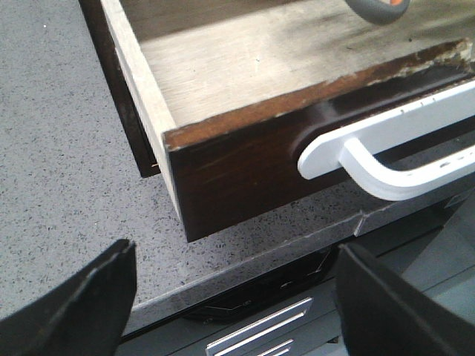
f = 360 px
### Which side should I shove the scissors near (378, 12) from, left or right, so it slides out of the frame across the closer side edge?
Left.

### Suppose a robot drags the scissors near (378, 12) a little to the left. Relative to the image, is that toward the centre or away from the centre?
Toward the centre.

### Seen from the wrist camera, if a straight sideways move brings the gripper against the white handle near (350, 146), which side of the white handle near (350, 146), left or right, stays untouched?
Right.

### Pushing the white handle near (350, 146) from its right side in the image, would it travel toward the edge or the middle of the photo?
The middle.

